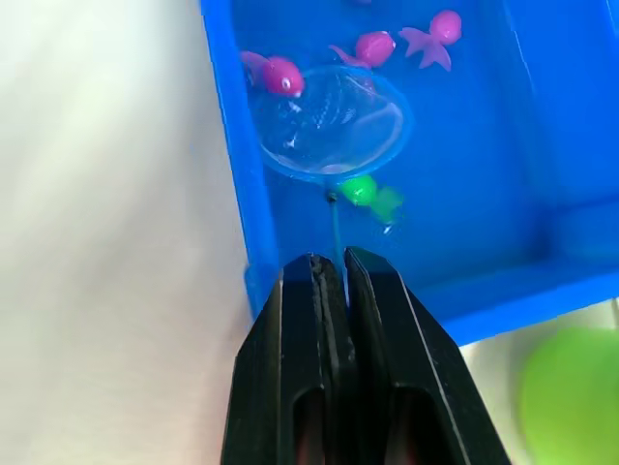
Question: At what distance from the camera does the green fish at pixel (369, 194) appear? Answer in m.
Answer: Somewhere near 0.18 metres.

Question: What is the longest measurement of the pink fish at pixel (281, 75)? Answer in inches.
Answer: around 1 inch

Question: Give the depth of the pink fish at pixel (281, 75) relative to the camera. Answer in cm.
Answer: Maybe 18 centimetres.

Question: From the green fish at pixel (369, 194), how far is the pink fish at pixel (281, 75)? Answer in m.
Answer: About 0.07 metres, straight-line.

